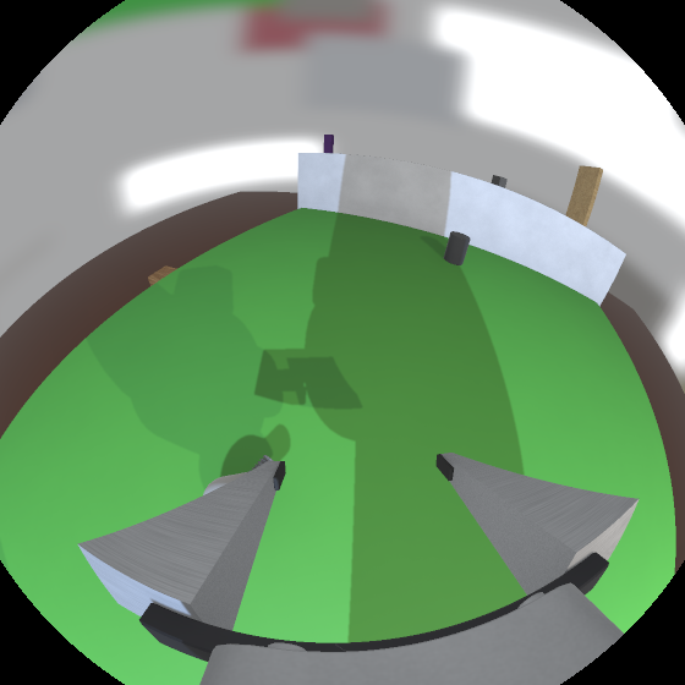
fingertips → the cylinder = 348 millimetres
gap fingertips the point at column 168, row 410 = 146 millimetres
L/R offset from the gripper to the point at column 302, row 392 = 34 millimetres to the left
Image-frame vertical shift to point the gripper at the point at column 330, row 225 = up
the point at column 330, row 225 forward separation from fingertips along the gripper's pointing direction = 345 millimetres
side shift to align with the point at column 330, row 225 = 21 millimetres to the left
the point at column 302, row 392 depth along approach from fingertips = 81 millimetres
